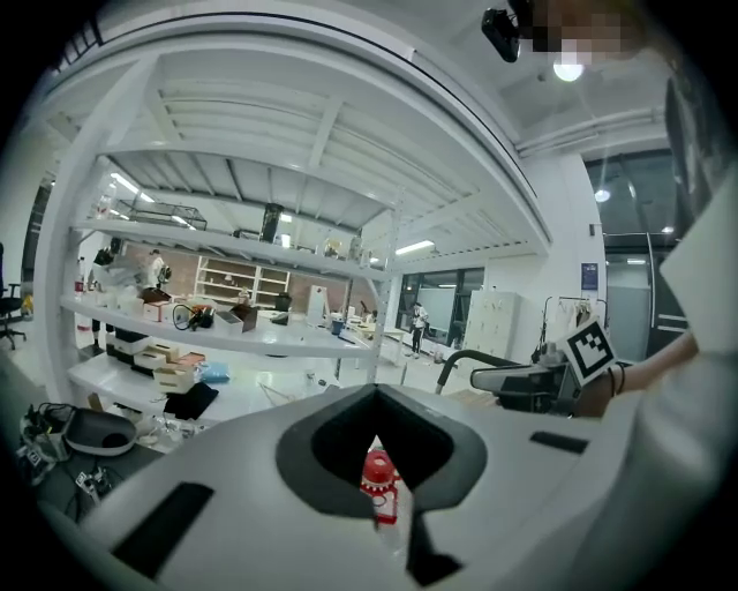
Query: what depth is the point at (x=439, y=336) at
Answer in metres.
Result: Roughly 4.539 m.
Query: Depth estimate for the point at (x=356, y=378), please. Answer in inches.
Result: Close to 106.4 in.
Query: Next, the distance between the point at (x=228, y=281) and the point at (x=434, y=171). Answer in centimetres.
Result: ~555.8 cm
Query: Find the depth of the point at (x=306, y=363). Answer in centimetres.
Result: Depth: 283.9 cm.
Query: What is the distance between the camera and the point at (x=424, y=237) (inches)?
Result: That's 140.7 in.
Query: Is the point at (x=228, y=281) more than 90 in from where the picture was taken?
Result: Yes.
